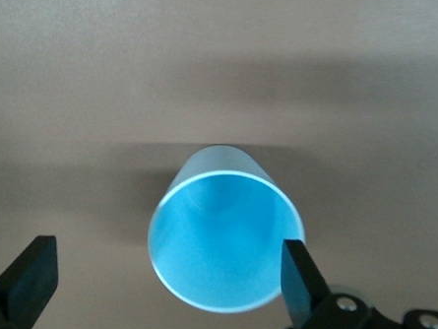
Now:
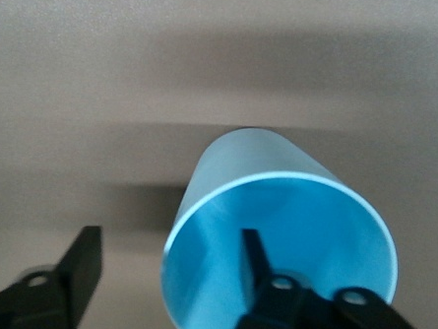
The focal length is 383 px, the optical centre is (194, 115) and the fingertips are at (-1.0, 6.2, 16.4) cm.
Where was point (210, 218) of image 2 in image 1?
[188, 210]
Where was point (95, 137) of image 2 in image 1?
[103, 154]
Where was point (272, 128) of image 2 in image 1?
[236, 145]
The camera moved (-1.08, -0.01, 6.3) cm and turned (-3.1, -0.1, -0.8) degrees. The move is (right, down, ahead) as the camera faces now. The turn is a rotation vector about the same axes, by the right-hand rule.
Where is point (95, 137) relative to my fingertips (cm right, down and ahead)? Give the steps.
Same point in image 1: (103, 154)
Lens distortion: small
Corrected for the turn = (103, 154) rotated by (3.1, 0.1, 0.8) degrees = (104, 132)
Parallax in x = 104 - 95 = 9 px, too small to triangulate
Depth ≈ 20.1 cm
Right of the camera = (x - centre x) × depth / focal length = (95 - 194) × 20.1 / 383 = -5.2 cm
Down from the camera = (y - centre y) × depth / focal length = (137 - 115) × 20.1 / 383 = 1.2 cm
From the fingertips = (right, down, depth) - fingertips = (-5.2, 1.2, 20.1) - (-1.0, 6.2, 16.4) = (-4.2, -5.0, 3.7) cm
Between the fingers? no
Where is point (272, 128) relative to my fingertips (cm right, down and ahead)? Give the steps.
Same point in image 1: (236, 145)
Lens distortion: small
Corrected for the turn = (236, 145) rotated by (3.1, 0.1, 0.8) degrees = (236, 125)
Parallax in x = 236 - 272 = -36 px
Pixels from centre = 236 - 194 = 42 px
Depth = (focal length × move right - pixels from centre × move ahead) / parallax = (383 × (-1.08) - 42 × 6.3) / (-36) = (-413.64 - 264.6) / (-36) = -678.24 / (-36) = 18.8 cm
Right of the camera = (x - centre x) × depth / focal length = (272 - 194) × 18.8 / 383 = 3.8 cm
Down from the camera = (y - centre y) × depth / focal length = (128 - 115) × 18.8 / 383 = 0.6 cm
From the fingertips = (right, down, depth) - fingertips = (3.8, 0.6, 18.8) - (-1.0, 6.2, 16.4) = (4.8, -5.6, 2.4) cm
Between the fingers? no
